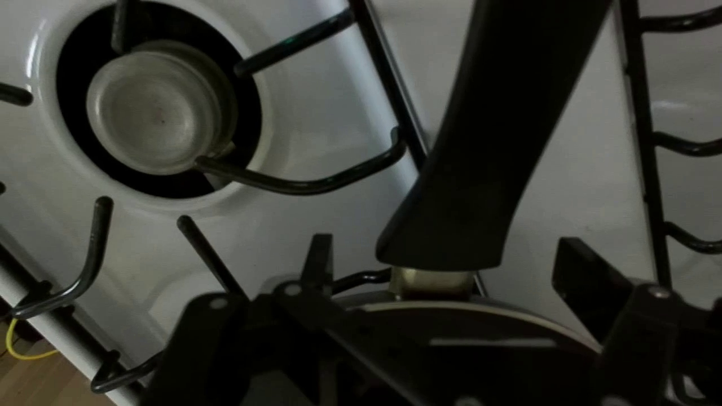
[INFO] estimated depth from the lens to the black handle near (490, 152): 0.122 m
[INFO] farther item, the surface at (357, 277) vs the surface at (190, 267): the surface at (190, 267)
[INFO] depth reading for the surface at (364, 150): 0.235 m
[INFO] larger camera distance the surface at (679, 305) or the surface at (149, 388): the surface at (679, 305)
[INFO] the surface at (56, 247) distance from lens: 0.242 m
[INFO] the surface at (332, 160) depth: 0.237 m
